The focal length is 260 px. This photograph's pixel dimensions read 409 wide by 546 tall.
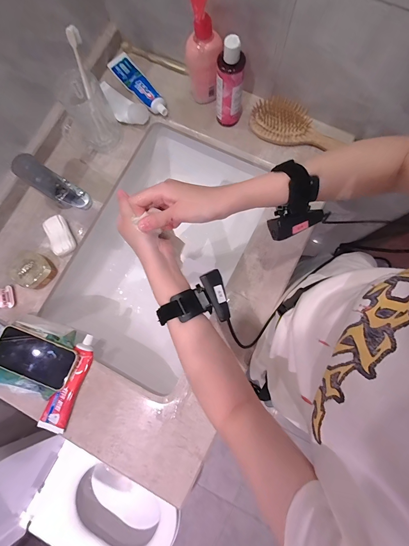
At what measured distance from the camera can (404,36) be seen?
1.240 ft

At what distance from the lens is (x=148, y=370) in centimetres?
57.8

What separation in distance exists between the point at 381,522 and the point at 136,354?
52.6cm

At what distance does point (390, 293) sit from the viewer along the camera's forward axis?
23.9 centimetres

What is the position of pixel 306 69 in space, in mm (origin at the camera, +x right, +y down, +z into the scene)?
(189, -376, 486)

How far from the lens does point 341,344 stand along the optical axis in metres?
0.25

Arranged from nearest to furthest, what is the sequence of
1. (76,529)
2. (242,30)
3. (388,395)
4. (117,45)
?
(388,395) < (242,30) < (117,45) < (76,529)

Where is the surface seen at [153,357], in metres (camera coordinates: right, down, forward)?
(-0.119, 0.200, 0.620)

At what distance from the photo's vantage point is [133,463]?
0.47 m

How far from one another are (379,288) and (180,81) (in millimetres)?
613

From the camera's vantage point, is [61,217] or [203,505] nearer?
[61,217]

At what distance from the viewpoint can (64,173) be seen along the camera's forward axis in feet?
1.90

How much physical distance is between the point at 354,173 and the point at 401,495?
295 mm

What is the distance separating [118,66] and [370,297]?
28.69 inches

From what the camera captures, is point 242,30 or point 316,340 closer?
point 316,340

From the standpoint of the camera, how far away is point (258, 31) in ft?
1.53

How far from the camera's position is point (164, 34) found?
566 mm

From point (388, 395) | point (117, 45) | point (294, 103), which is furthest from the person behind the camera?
point (117, 45)

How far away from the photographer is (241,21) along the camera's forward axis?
461 millimetres

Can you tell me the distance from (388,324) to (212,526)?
1502mm

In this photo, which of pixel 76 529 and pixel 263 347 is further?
pixel 76 529

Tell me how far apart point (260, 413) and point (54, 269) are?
0.47m

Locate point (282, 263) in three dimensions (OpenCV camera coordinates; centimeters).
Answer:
(15.3, -1.8, 51.8)
